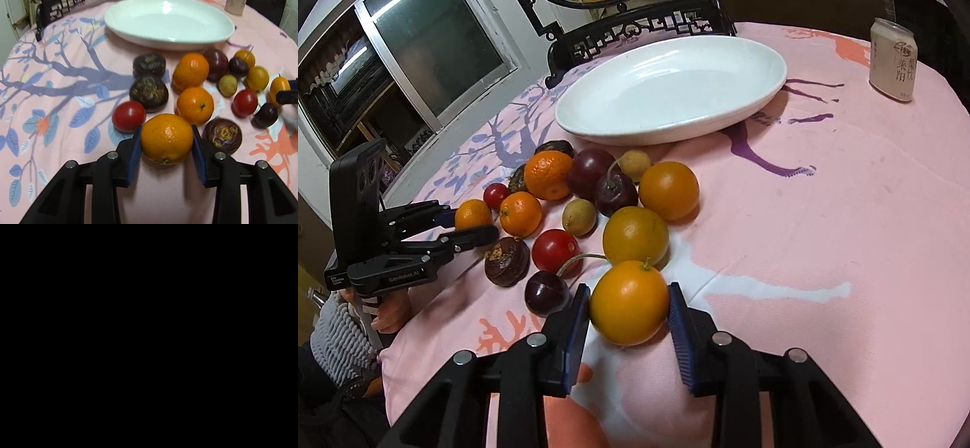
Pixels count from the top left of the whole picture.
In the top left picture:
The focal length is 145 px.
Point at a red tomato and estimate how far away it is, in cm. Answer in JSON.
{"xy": [129, 115], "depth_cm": 12.2}
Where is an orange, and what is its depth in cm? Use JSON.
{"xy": [167, 138], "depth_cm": 9.1}
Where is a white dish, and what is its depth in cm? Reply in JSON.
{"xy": [169, 20], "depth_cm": 28.2}
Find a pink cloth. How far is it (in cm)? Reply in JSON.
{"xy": [166, 206], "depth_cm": 9.3}
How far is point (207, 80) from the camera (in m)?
0.184
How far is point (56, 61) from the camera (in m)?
0.196
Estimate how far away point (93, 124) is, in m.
0.135
